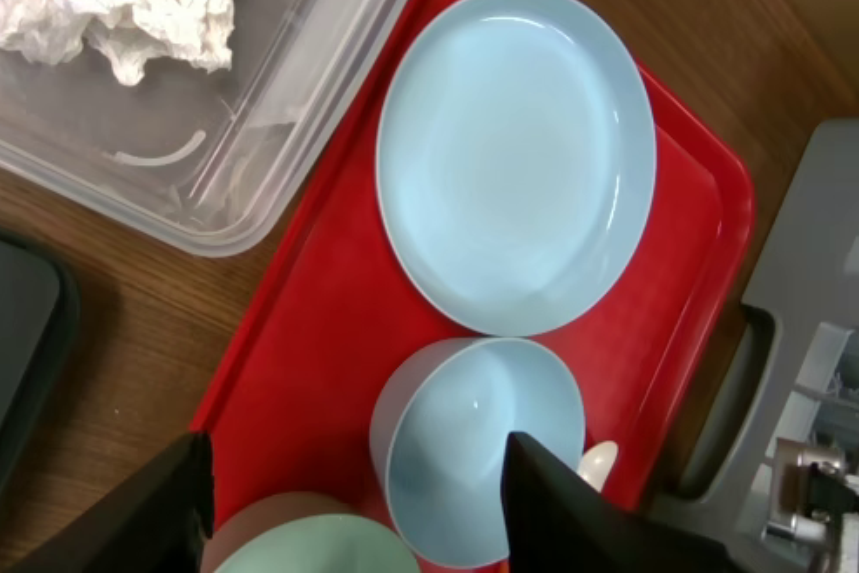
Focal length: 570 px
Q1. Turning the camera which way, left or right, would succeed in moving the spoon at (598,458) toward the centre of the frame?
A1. right

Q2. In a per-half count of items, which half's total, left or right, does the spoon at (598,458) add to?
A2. right

